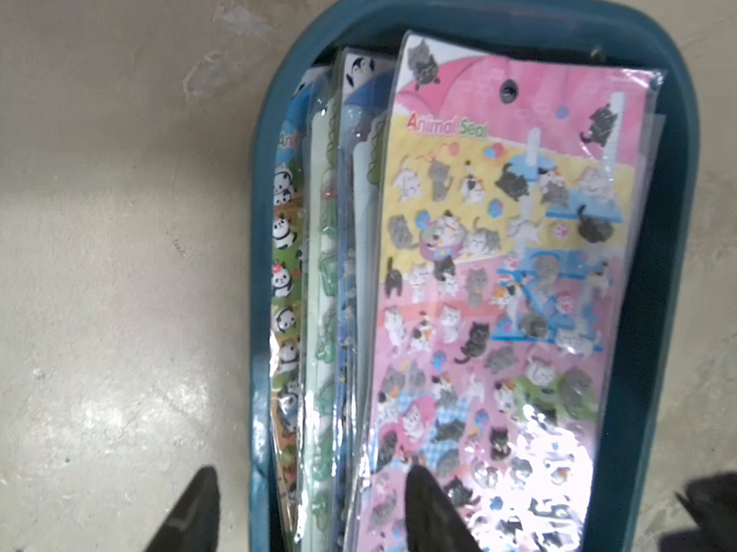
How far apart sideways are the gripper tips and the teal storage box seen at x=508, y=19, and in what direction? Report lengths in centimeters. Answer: I'd say 5.9 centimeters to the right.
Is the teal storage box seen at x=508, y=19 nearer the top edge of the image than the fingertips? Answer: Yes.
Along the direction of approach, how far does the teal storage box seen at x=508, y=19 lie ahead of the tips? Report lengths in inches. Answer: The teal storage box seen at x=508, y=19: 3.4 inches.
